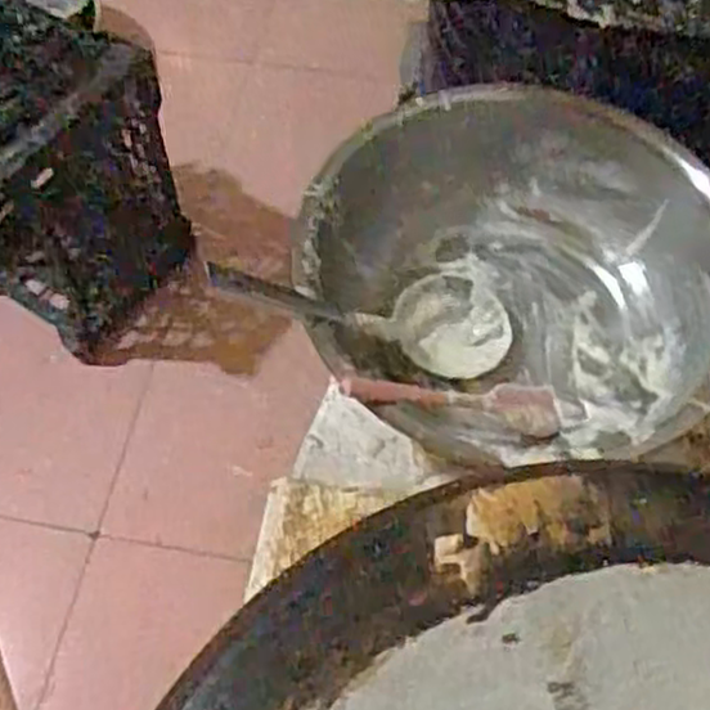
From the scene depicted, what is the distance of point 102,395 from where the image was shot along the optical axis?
5.092ft

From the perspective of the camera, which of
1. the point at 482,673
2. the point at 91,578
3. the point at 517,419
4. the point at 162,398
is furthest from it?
the point at 162,398

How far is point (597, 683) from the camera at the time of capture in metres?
0.467

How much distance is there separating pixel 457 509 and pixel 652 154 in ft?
1.684

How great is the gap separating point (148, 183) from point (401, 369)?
0.813 m

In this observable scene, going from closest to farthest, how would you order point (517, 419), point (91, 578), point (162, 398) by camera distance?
point (517, 419), point (91, 578), point (162, 398)

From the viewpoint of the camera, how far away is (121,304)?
5.339 feet

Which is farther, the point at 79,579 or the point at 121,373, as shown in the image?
the point at 121,373

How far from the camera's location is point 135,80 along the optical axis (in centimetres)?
137.0

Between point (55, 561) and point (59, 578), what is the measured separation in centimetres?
2.7

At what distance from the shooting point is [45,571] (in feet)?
4.636

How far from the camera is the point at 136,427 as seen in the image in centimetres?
151.9

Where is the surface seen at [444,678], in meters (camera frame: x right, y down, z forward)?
(0.044, 0.158, 0.472)

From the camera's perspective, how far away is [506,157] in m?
0.928

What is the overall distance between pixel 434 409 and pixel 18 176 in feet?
3.169

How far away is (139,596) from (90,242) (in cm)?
58.2

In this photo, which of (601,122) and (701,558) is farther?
(601,122)

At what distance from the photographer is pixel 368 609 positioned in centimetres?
49.4

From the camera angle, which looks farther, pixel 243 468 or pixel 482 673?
pixel 243 468

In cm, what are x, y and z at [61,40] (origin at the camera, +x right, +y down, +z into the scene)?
(-43.0, -46.0, 137.1)

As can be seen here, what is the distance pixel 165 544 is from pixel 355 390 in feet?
2.551

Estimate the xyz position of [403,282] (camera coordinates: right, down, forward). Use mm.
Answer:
(46, -70, 909)

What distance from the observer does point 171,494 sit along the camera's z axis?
1.460 m
